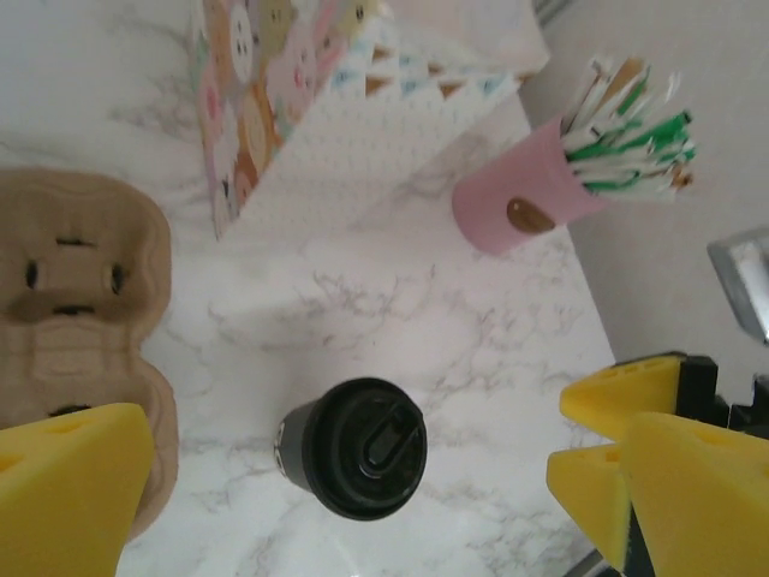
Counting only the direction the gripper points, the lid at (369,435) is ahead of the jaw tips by 0.140 m.
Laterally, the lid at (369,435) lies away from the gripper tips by 0.012 m to the left.
